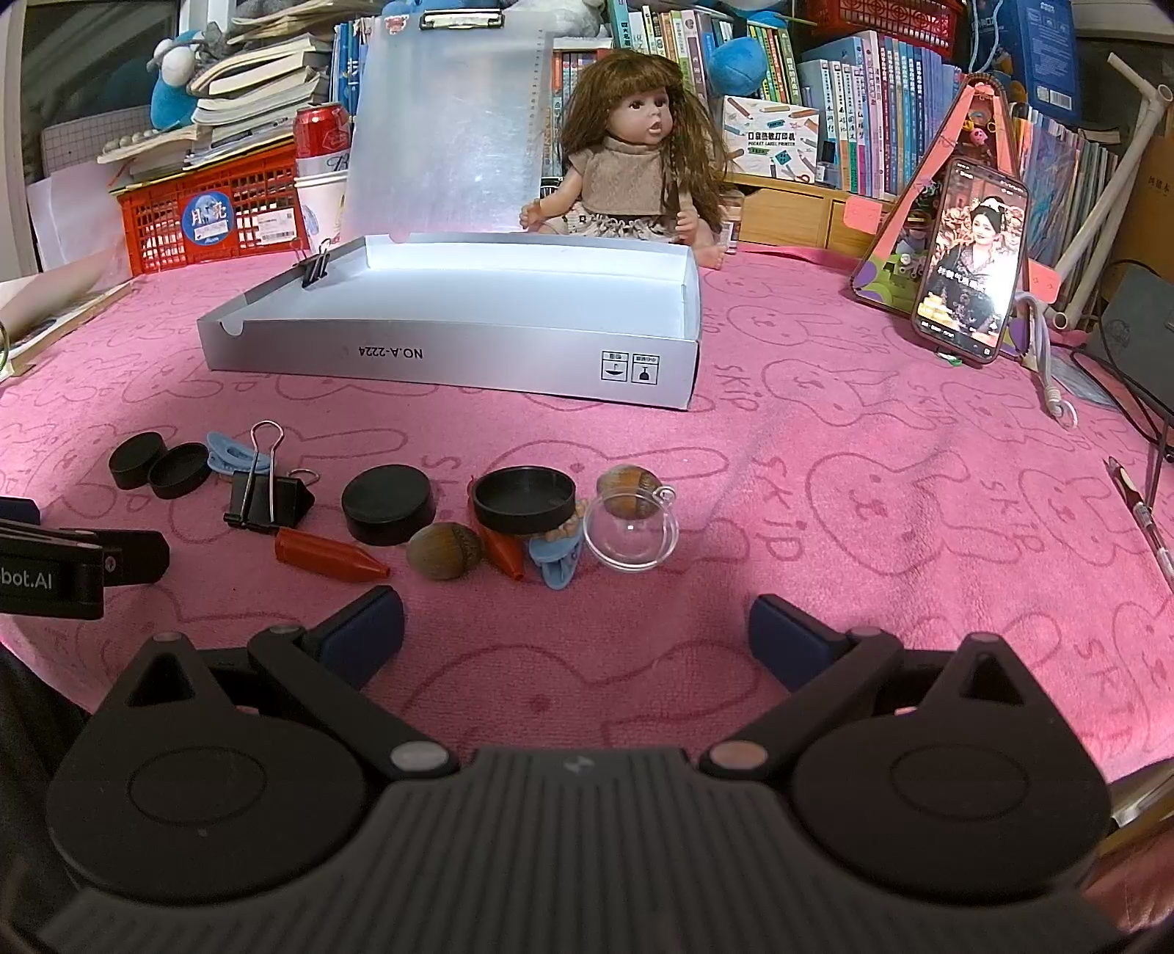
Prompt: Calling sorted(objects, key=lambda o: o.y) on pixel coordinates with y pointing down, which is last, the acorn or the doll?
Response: The acorn.

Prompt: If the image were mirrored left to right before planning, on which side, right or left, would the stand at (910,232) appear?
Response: Left.

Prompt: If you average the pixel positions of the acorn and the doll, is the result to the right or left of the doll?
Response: Left.

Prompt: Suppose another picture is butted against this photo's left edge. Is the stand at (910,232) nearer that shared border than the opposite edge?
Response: No.

